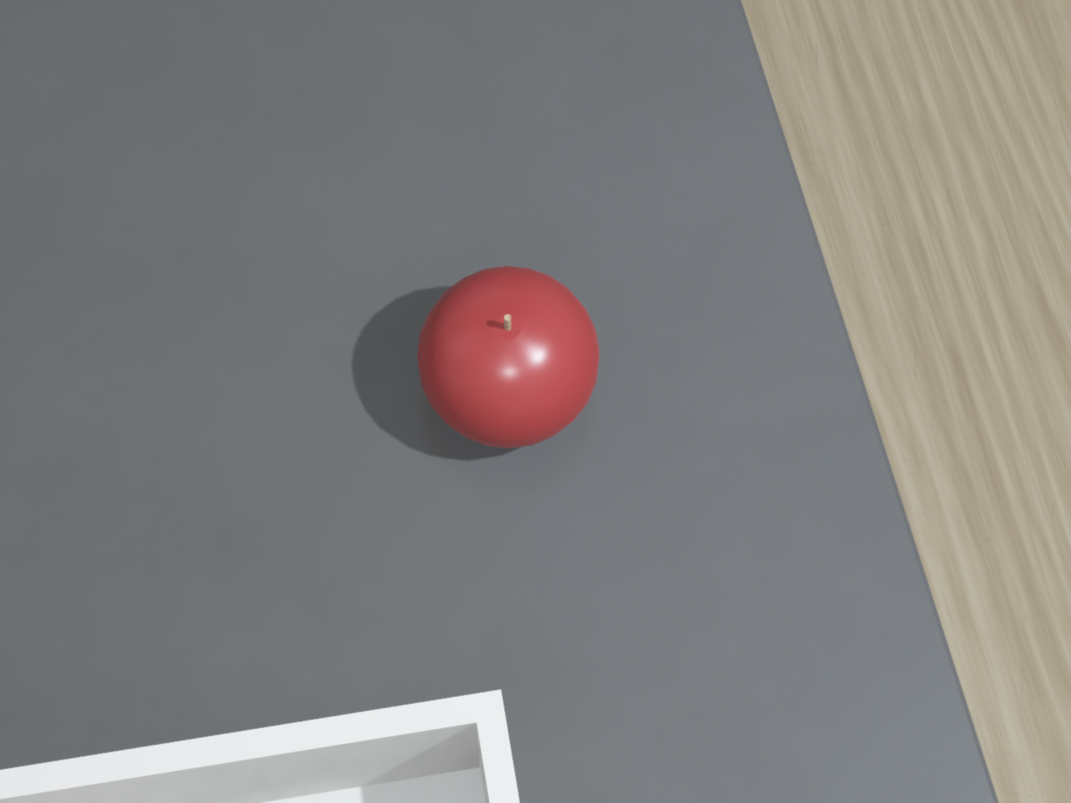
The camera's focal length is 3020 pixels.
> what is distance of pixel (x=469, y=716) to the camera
106.0 centimeters
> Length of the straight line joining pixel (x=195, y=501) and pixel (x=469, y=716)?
16.7 centimeters
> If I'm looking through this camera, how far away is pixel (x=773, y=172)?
121.1 centimeters
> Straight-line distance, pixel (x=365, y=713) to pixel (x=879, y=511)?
22.8 centimeters
